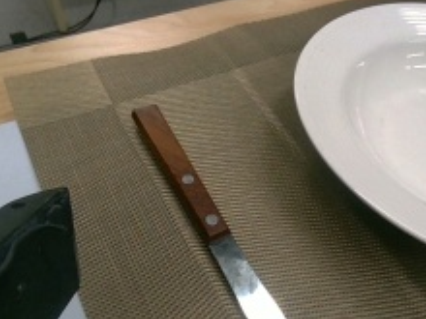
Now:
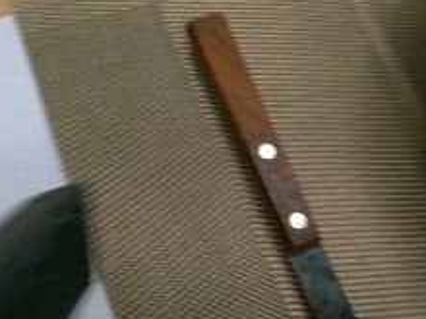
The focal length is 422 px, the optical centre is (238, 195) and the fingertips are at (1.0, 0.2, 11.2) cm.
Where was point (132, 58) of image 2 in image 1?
[96, 138]
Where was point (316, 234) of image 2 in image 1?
[226, 227]
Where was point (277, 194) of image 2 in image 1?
[196, 204]
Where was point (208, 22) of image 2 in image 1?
[146, 109]
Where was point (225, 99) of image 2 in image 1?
[158, 152]
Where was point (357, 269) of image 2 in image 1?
[264, 254]
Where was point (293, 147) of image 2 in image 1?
[210, 181]
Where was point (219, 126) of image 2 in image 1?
[157, 172]
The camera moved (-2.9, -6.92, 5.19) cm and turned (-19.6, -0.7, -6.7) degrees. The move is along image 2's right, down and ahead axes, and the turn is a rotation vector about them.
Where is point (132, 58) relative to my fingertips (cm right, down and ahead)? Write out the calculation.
Same point in image 1: (96, 138)
Lens distortion: small
Corrected for the turn = (96, 138) rotated by (19.6, 0.7, 6.7) degrees = (102, -41)
Disparity in y = -41 − 58 = -99 px
Pixels from centre = -41 − 195 = -236 px
Depth = (focal length × move down − pixels from centre × move ahead) / disparity = (422 × (-6.92) − (-236) × 5.19) / (-99) = (-2920.24 − (-1224.84)) / (-99) = -1695.4 / (-99) = 17.1 cm
Right of the camera = (x − centre x) × depth / focal length = (132 − 238) × 17.1 / 422 = -4.3 cm
Down from the camera = (y − centre y) × depth / focal length = (58 − 195) × 17.1 / 422 = -5.6 cm
Offset = (right, down, depth) − fingertips = (-4.3, -5.6, 17.1) − (1.0, 0.2, 11.2) = (-5.3, -5.8, 5.9) cm
Between the fingers? no
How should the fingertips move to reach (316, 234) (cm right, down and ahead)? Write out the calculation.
Same point in image 1: (226, 227)
Lens distortion: small
Corrected for the turn = (226, 227) rotated by (19.6, 0.7, 6.7) degrees = (236, 79)
Disparity in y = 79 − 234 = -155 px
Pixels from centre = 79 − 195 = -116 px
Depth = (focal length × move down − pixels from centre × move ahead) / disparity = (422 × (-6.92) − (-116) × 5.19) / (-155) = (-2920.24 − (-602.04)) / (-155) = -2318.2 / (-155) = 15.0 cm
Right of the camera = (x − centre x) × depth / focal length = (316 − 238) × 15.0 / 422 = 2.8 cm
Down from the camera = (y − centre y) × depth / focal length = (234 − 195) × 15.0 / 422 = 1.4 cm
Offset = (right, down, depth) − fingertips = (2.8, 1.4, 15.0) − (1.0, 0.2, 11.2) = (1.8, 1.2, 3.8) cm
Between the fingers? no
